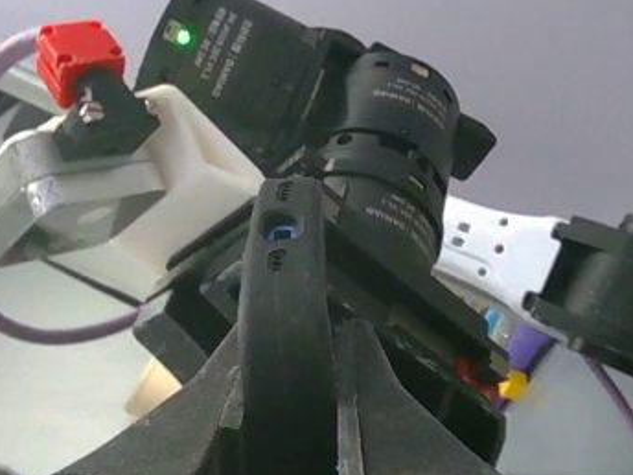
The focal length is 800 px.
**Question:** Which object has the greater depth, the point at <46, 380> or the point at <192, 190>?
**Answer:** point at <46, 380>

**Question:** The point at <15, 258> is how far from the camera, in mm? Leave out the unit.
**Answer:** 225

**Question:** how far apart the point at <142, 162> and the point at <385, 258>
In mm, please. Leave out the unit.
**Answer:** 72

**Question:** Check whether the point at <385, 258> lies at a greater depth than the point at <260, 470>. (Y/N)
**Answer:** Y

